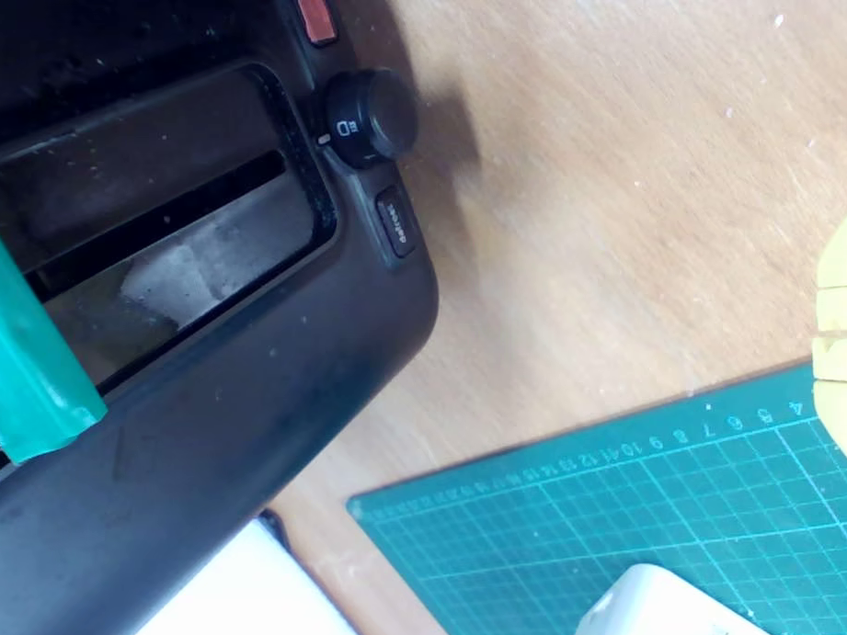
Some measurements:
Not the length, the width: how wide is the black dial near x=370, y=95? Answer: Around 39 mm across.
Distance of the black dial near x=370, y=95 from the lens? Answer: Around 276 mm.
